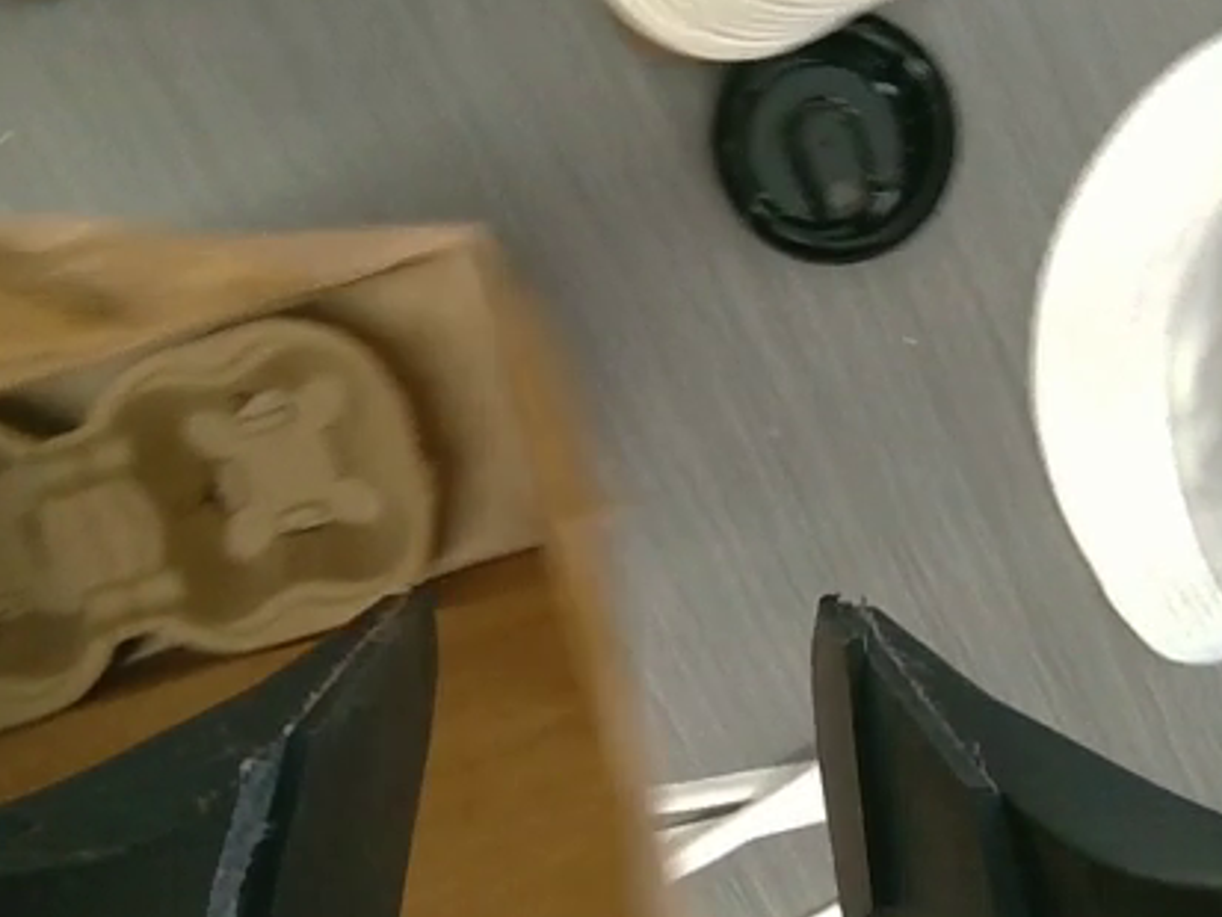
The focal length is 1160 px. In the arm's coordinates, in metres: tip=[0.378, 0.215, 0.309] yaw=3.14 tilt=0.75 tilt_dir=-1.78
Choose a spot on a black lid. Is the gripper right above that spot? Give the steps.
Black lid: at (832, 134)
Going straight down, the gripper lands at: (506, 435)
Gap right in the image ≈ 0.123 m
Gap up in the image ≈ 0.107 m
Image right, in the arm's axes = (cos(yaw), sin(yaw)) = (cos(3.14), sin(3.14)) = (-1.000, 0.002)
Image up, in the arm's axes = (-sin(yaw), cos(yaw)) = (-0.002, -1.000)
Move = gap right * image right + gap up * image up = 0.123 * (-1.000, 0.002) + 0.107 * (-0.002, -1.000) = (-0.123, -0.107) m
Goal = tip + move = (0.378, 0.215) + (-0.123, -0.107) = (0.255, 0.108) m
Length of the move = sqrt((-0.123)^2 + (-0.107)^2) = 0.163 m
Lined up (within 0.02 m)? 0.163 >= 0.02, so no
